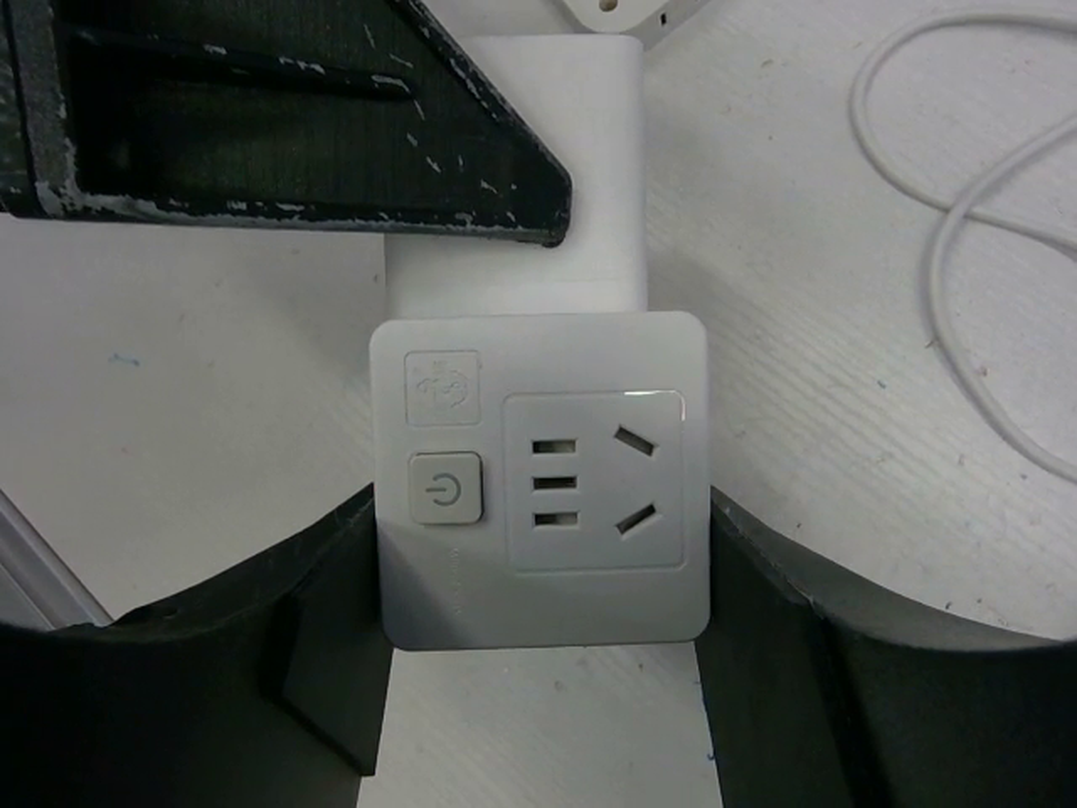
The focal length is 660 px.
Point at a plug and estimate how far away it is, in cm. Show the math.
Position in the image: (544, 480)
Edge pixels: (376, 485), (707, 475)
Size in pixels = √((707 - 376)² + (485 - 475)²) = 331 px
Real size ≈ 5.8 cm
Distance from the camera = focal length · real size / size in pixels = 660 · 5.8 / 331 = 11.6 cm
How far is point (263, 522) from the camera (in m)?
0.246
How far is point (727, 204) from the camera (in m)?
0.210
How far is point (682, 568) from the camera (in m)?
0.115
